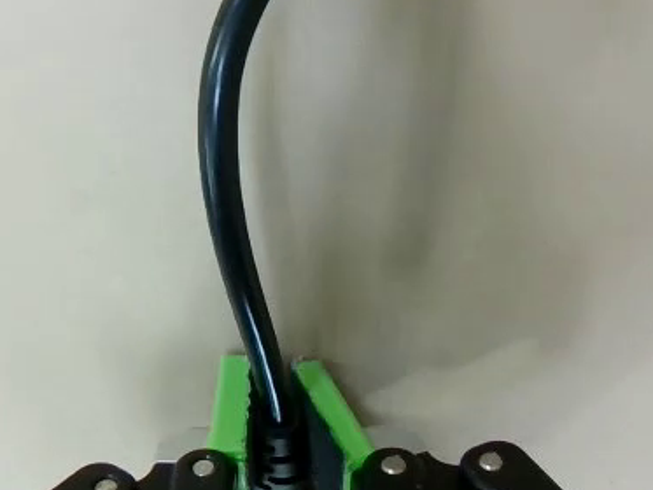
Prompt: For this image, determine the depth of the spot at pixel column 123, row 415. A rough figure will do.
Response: 17 centimeters or so.

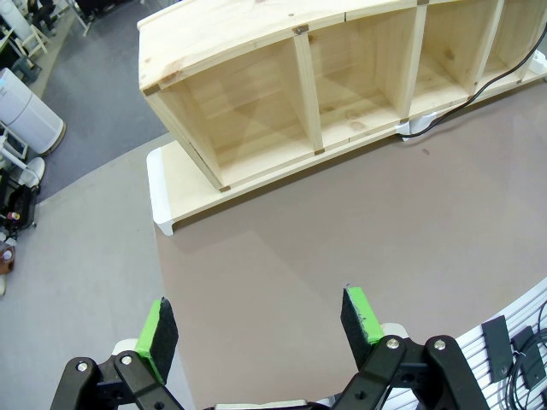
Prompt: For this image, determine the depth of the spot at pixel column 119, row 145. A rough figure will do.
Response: 193 centimeters or so.

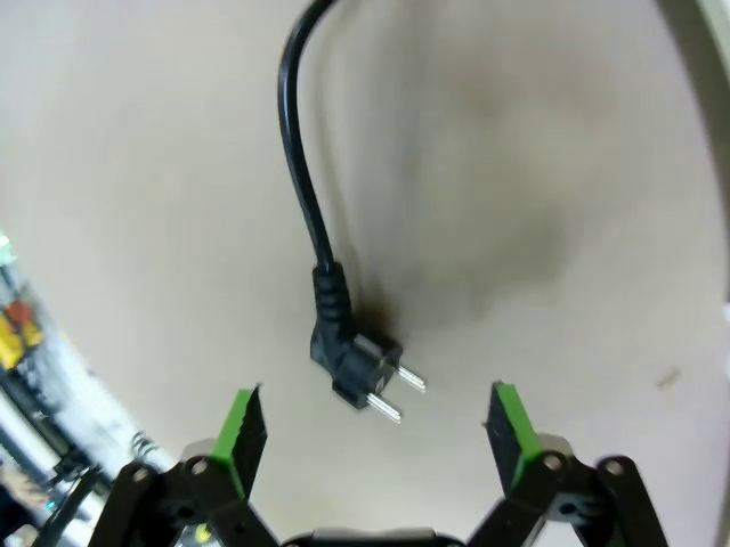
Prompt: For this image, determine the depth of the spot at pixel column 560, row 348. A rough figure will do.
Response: 18 centimeters or so.

